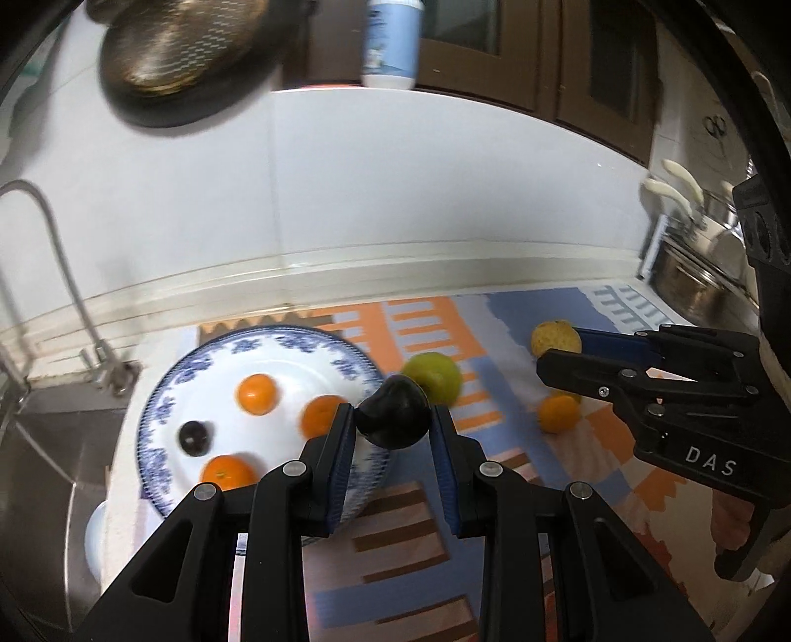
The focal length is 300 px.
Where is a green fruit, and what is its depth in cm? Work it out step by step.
Location: (432, 371)
Opposite edges: (416, 354), (457, 397)
Apparent span = √((457 - 416)² + (397 - 354)²) = 59 px
True span ≈ 4.5 cm
Distance = focal length × true span / apparent span = 300 × 4.5 / 59 = 22.9 cm
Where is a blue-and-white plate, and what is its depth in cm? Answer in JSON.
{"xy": [309, 362], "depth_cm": 26.7}
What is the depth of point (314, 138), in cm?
25.0
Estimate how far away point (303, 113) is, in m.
0.229
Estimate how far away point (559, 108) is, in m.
0.330
